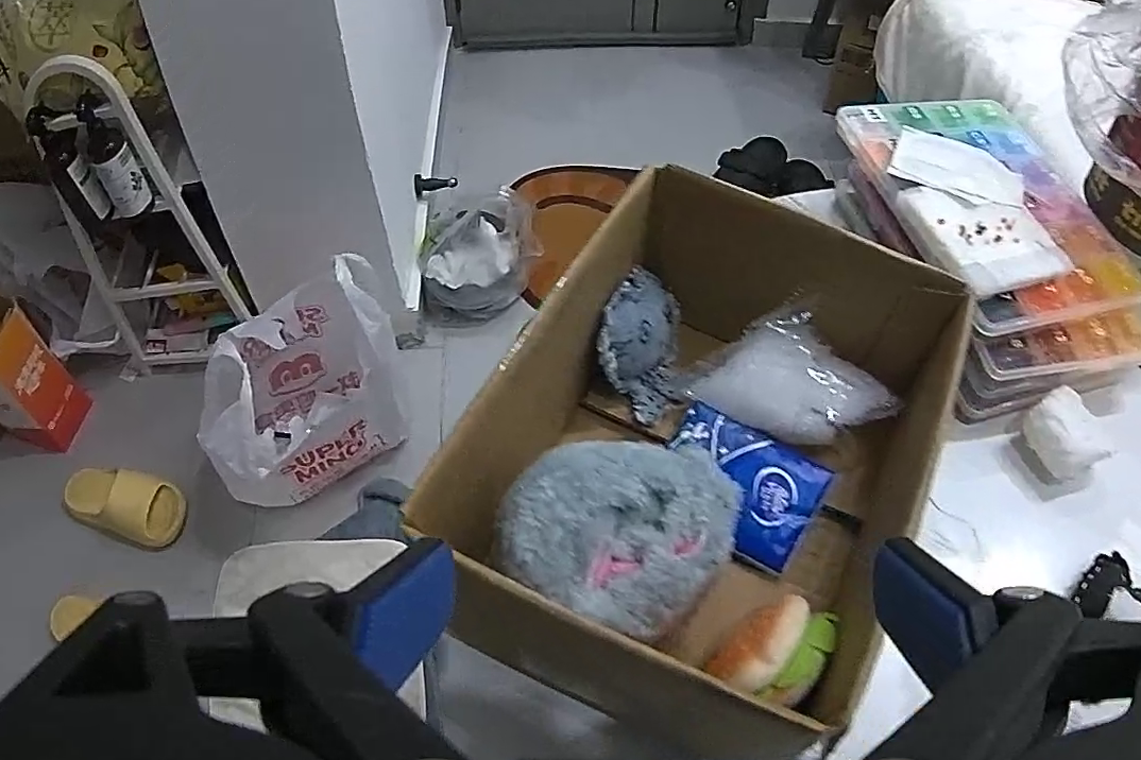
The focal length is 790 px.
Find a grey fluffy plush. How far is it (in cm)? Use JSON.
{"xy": [618, 530], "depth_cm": 26.8}
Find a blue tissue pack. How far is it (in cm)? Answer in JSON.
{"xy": [765, 487], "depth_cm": 33.4}
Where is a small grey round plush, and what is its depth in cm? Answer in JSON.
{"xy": [637, 338], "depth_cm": 35.8}
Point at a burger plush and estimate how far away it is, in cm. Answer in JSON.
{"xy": [771, 640], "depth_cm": 26.1}
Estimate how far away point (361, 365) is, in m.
0.97
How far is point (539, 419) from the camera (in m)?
0.33
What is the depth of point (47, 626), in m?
0.89
